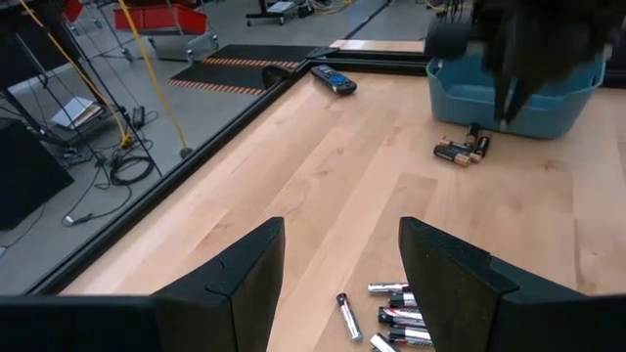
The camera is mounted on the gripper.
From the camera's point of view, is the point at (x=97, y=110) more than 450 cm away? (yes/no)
No.
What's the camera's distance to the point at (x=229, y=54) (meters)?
Estimated at 3.821 m.
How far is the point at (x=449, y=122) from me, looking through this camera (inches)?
19.5 in.
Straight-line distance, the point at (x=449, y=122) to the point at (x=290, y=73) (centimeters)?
I get 36.1 cm.
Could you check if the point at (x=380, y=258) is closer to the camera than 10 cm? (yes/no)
No.
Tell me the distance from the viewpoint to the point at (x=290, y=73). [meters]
The point at (x=290, y=73) sits about 0.693 m away.
